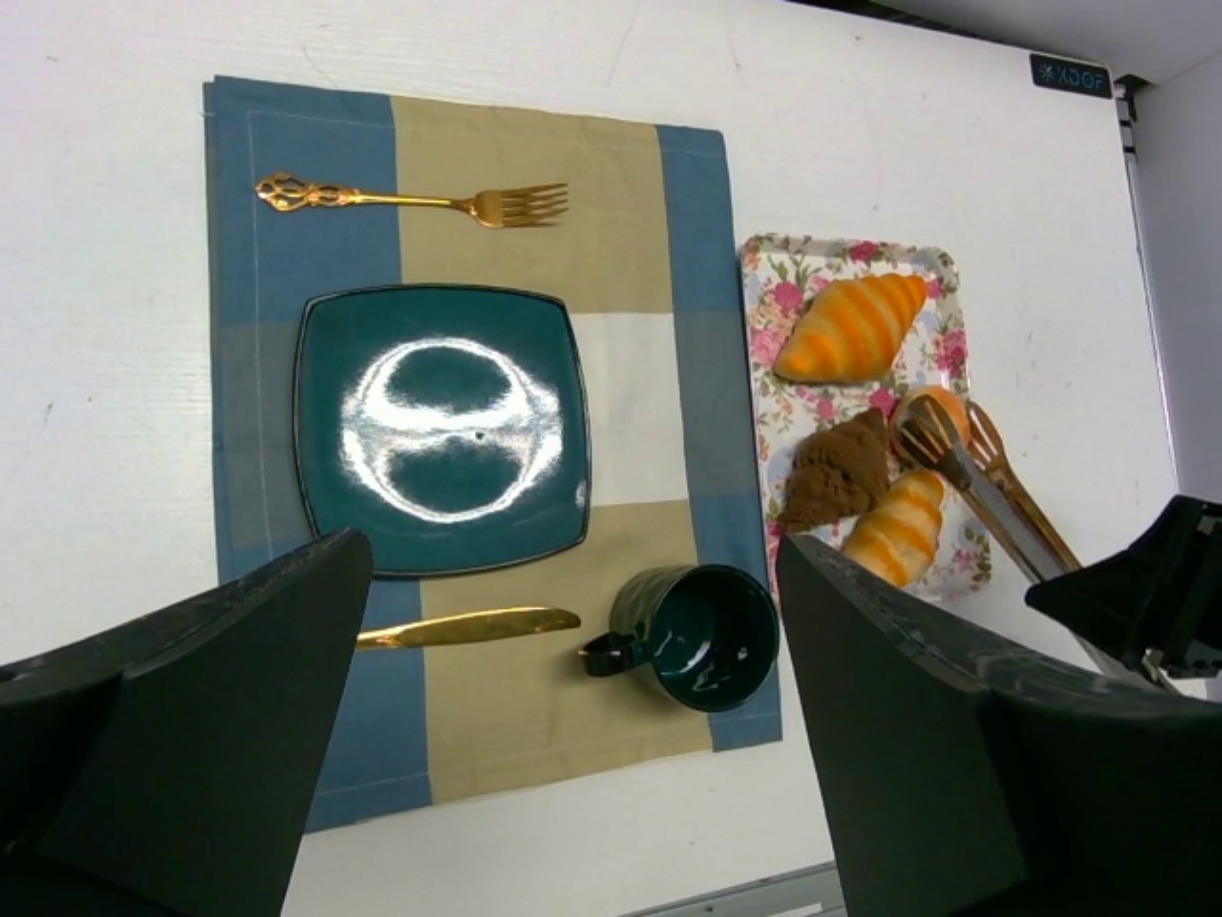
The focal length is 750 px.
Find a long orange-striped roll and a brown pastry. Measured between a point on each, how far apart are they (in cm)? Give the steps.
Long orange-striped roll: at (846, 339), depth ≈ 56.3 cm
Brown pastry: at (837, 478), depth ≈ 55.9 cm
Difference in the image plane ≈ 10.5 cm
Depth difference = 56.3 − 55.9 = 0.4 cm
Total distance = √(difference in the image plane² + depth difference²) = √(10.5² + 0.4²) = 10.5 cm
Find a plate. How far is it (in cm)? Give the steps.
Position in the image: (440, 396)
Opposite edges: (297, 437), (585, 419)
Size in pixels = √((585 − 297)² + (437 − 419)²) = 289 px
Actual size ≈ 18.3 cm
Depth = focal length × actual size ÷ size in pixels = 750 × 18.3 ÷ 289 = 47.5 cm
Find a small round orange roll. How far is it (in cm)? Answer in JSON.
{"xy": [944, 396], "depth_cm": 59.7}
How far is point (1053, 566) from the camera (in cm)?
51.7
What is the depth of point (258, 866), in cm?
10.4
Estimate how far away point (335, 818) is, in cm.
44.8
